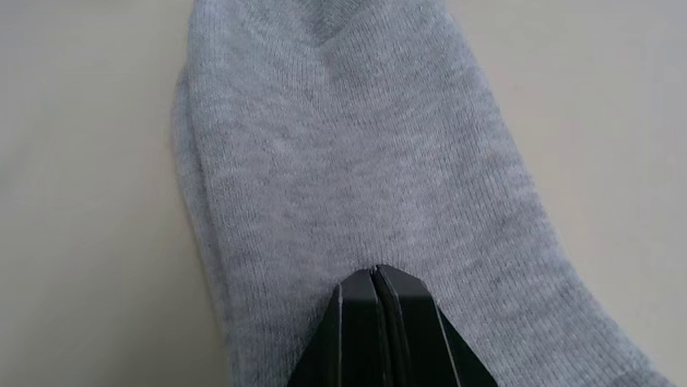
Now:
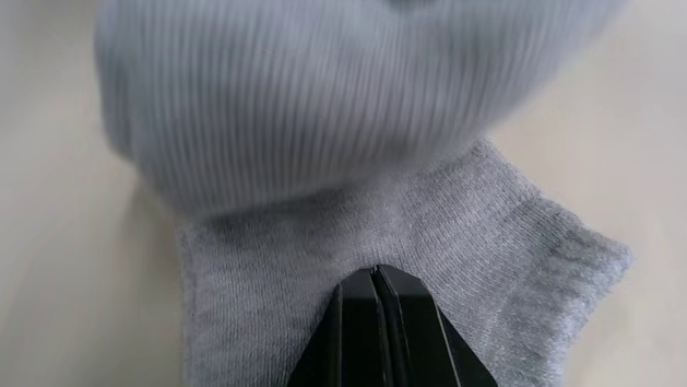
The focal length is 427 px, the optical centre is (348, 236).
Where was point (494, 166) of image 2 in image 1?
[590, 330]
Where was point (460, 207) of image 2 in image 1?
[544, 374]
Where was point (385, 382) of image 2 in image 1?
on the gripper
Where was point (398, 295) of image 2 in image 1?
on the gripper
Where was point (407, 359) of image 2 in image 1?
on the gripper
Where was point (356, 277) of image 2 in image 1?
on the gripper
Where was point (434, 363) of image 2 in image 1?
on the gripper
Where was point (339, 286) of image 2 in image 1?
on the gripper
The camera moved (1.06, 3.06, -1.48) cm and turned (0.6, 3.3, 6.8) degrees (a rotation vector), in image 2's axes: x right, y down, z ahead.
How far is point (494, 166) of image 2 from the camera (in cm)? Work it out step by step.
In image 1: (590, 330)
Lens distortion: small
Corrected for the turn = (590, 330) rotated by (-0.6, -3.3, -6.8) degrees = (568, 305)
Shift in y = 305 - 166 = 139 px
Pixels from centre = 305 - 236 = 69 px
Depth = (focal length * move down - pixels from centre * move ahead) / shift = (427 * 3.06 - 69 * (-1.48)) / 139 = (1306.62 - (-102.12)) / 139 = 1408.74 / 139 = 10.1 cm
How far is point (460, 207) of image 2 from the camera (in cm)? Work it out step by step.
In image 1: (544, 374)
Lens distortion: small
Corrected for the turn = (544, 374) rotated by (-0.6, -3.3, -6.8) degrees = (530, 353)
Shift in y = 353 - 207 = 146 px
Pixels from centre = 353 - 236 = 117 px
Depth = (focal length * move down - pixels from centre * move ahead) / shift = (427 * 3.06 - 117 * (-1.48)) / 146 = (1306.62 - (-173.16)) / 146 = 1479.78 / 146 = 10.1 cm
